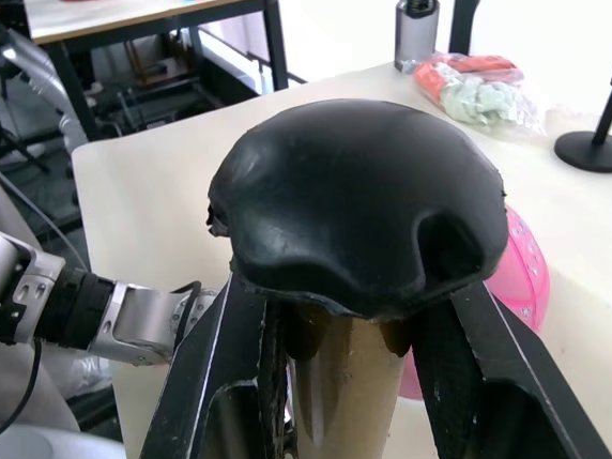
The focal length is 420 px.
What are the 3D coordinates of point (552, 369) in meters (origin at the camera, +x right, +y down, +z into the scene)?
(0.037, 0.021, 0.062)

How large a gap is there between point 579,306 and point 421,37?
60.4cm

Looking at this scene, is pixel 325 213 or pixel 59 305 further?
pixel 59 305

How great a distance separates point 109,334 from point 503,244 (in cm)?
31.7

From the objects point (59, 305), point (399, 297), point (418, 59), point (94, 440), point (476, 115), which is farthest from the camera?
point (418, 59)

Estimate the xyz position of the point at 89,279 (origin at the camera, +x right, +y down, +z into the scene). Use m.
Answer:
(-0.166, 0.039, 0.314)

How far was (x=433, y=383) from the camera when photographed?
0.257ft

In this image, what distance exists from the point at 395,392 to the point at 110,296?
27.9cm

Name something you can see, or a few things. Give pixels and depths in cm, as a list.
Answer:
- black knob handle (360,204): 5.7 cm

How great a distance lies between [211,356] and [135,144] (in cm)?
75.6

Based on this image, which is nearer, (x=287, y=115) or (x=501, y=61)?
(x=287, y=115)

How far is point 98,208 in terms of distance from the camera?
1.951 ft

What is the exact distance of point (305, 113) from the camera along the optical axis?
0.07 metres

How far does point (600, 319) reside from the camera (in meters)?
0.39

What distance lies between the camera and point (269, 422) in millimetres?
65

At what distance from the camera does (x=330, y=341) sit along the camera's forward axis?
0.244ft

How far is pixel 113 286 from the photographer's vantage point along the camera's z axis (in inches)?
12.70

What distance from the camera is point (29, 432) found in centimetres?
42.1
